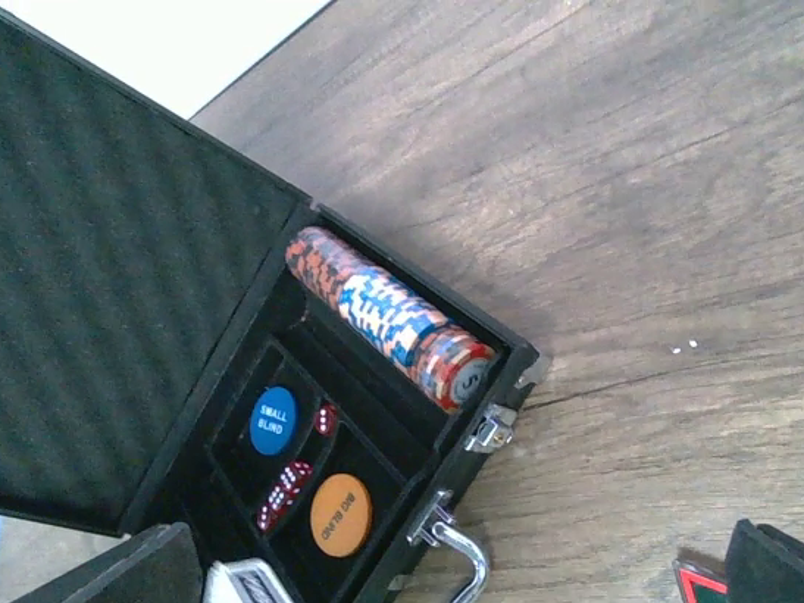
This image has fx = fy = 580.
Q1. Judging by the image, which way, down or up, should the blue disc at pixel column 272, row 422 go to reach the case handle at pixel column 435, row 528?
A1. Down.

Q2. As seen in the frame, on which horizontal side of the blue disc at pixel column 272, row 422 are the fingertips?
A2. Right.

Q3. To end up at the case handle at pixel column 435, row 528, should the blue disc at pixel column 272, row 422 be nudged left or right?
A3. Right.

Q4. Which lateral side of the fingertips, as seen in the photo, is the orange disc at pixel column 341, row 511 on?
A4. Left.

